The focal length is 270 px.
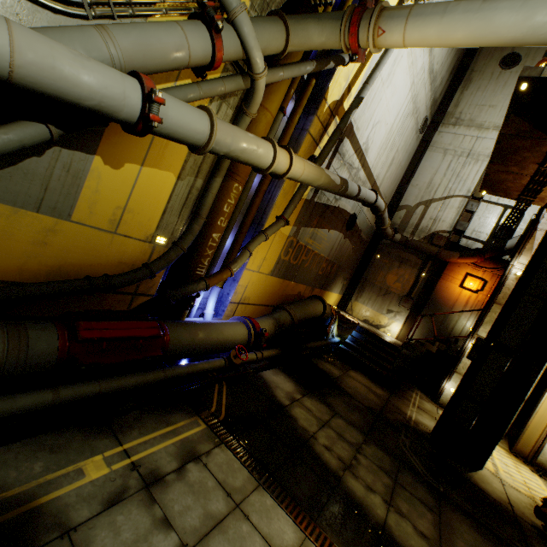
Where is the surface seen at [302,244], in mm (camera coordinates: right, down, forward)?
(1033, -1033, 9578)

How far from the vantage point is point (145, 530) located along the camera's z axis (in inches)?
101

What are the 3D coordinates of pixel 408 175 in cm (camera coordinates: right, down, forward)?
(734, -534, 1491)

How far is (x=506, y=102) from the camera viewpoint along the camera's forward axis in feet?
43.2

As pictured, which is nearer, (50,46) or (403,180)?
(50,46)

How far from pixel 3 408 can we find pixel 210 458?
7.74 feet

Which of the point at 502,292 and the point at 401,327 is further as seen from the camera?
the point at 401,327

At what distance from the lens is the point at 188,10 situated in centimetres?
394

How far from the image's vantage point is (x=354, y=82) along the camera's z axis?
7.90m

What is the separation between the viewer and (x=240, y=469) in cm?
370

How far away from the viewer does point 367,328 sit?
13094 mm

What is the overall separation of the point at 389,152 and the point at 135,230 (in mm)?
11450

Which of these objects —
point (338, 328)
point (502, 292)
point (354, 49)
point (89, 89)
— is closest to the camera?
point (89, 89)

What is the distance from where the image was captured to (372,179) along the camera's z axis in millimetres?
11906

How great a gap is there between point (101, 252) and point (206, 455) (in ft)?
11.5

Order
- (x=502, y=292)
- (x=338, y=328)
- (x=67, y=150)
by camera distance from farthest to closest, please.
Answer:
(x=338, y=328) > (x=502, y=292) > (x=67, y=150)

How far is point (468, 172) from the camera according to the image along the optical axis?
1354cm

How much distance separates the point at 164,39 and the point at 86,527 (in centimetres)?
515

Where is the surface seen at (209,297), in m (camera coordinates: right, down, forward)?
(-1.68, 0.62, 7.20)

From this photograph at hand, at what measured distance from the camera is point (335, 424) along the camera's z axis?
5895 mm

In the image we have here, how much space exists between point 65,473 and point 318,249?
9.34 meters

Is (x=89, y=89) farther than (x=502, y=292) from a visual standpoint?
No

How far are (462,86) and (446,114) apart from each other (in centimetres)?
155
